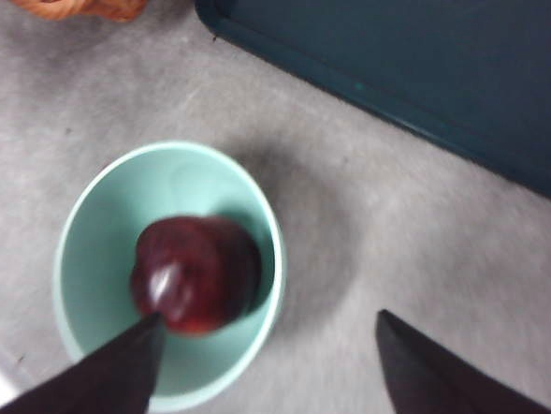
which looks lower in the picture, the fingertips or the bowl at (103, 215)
The fingertips.

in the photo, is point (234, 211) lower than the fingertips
No.

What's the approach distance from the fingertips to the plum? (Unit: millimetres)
67 mm.

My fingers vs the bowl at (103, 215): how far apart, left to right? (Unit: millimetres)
Left 91 mm.

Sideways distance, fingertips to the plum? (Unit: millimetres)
Left 33 mm.

